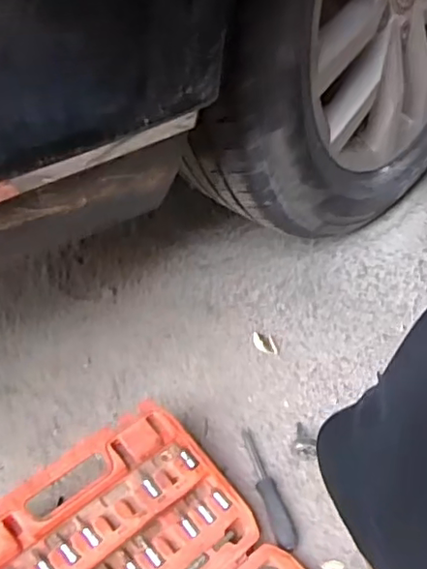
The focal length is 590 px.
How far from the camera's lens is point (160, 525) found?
605 mm

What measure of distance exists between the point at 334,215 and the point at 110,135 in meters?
0.41

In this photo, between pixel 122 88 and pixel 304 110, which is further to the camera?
pixel 304 110

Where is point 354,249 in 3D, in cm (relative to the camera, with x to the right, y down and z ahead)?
(21.9, -5.1, 89.5)

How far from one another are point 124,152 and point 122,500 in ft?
1.15

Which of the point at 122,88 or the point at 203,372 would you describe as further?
the point at 203,372

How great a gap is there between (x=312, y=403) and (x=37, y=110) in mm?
482

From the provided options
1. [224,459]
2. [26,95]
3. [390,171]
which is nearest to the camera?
[26,95]

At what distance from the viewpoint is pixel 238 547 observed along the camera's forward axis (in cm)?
59.2

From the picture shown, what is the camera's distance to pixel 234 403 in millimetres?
739

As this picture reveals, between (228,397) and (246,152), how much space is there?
0.30m

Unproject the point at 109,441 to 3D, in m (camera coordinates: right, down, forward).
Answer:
(-0.107, 0.169, 0.629)

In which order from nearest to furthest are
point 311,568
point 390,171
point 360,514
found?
1. point 360,514
2. point 311,568
3. point 390,171

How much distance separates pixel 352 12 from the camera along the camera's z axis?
0.66 metres

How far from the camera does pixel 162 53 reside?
0.43m

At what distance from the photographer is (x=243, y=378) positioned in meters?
0.76

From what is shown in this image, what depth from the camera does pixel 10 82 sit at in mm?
395

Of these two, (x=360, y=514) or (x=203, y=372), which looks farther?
(x=203, y=372)

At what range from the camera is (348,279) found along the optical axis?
2.813 feet

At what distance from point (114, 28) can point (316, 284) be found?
0.52 m

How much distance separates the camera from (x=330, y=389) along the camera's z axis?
0.76m

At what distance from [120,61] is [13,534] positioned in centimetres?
44.4

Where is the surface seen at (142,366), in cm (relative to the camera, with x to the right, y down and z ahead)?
(-8.7, 10.9, 77.0)
